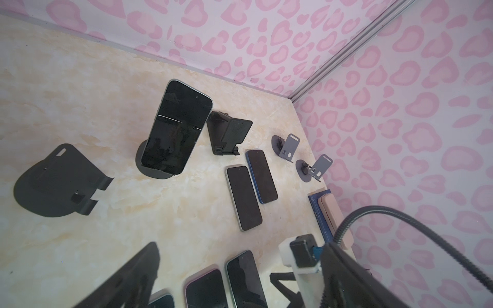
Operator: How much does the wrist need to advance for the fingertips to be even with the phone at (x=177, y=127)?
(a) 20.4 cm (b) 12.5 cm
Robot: a
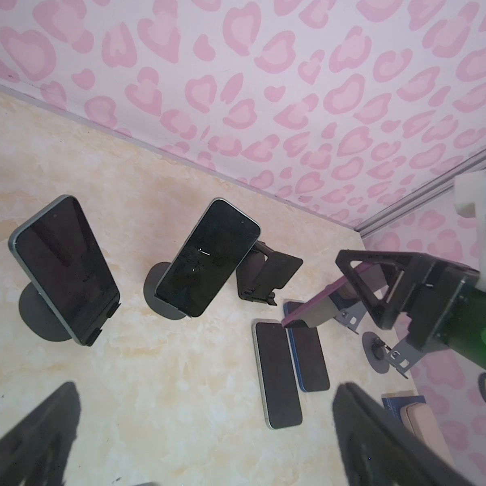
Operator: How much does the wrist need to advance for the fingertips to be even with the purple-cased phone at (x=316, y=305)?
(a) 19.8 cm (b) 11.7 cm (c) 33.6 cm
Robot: a
